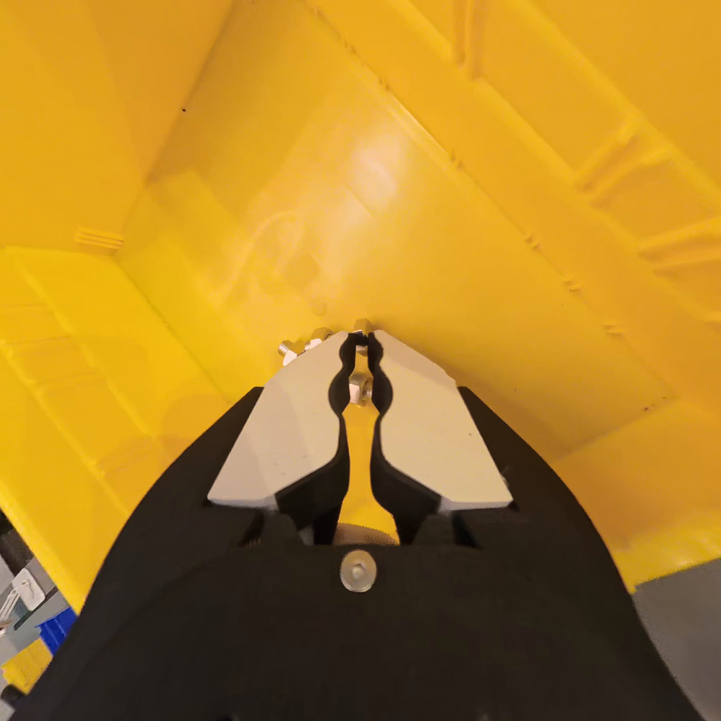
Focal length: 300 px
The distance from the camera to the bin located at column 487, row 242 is 13 cm.
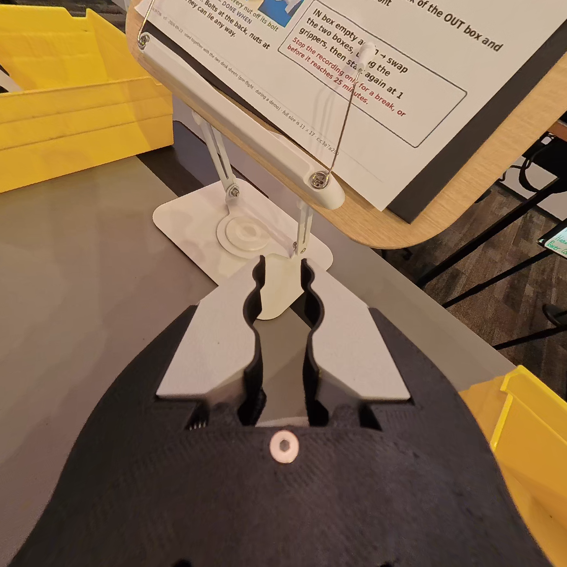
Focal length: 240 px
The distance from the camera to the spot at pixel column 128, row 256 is 29 cm.
